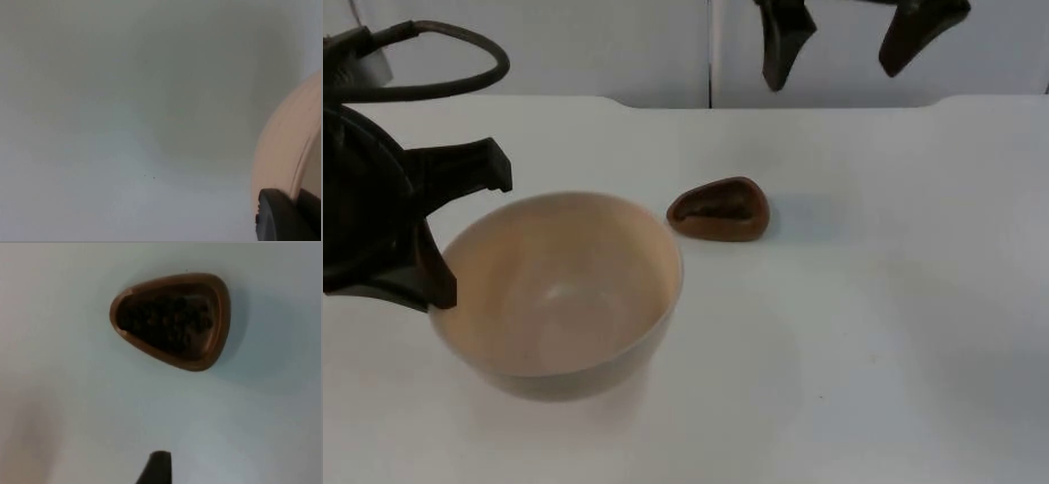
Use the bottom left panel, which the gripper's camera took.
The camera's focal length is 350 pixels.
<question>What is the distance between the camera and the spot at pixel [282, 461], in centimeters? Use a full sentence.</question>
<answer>From the viewpoint of this photo, the spot at pixel [282, 461] is 29.3 centimeters away.</answer>
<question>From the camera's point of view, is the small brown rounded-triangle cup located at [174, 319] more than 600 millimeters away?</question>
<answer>No</answer>
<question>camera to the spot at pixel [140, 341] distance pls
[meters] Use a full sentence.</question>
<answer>The estimated depth of the spot at pixel [140, 341] from the camera is 0.289 meters.</answer>
